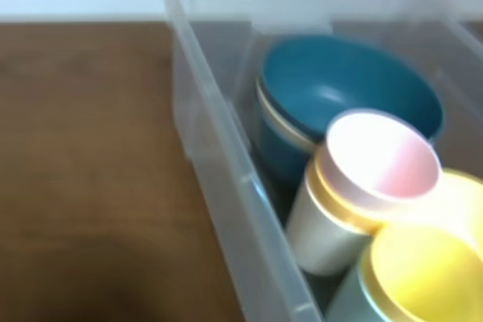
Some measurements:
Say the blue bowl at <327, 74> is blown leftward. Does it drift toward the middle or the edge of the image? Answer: the middle
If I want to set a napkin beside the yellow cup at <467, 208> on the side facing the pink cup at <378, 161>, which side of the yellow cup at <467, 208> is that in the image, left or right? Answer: left
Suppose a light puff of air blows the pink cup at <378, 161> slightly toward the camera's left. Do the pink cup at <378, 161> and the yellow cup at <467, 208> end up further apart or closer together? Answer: further apart
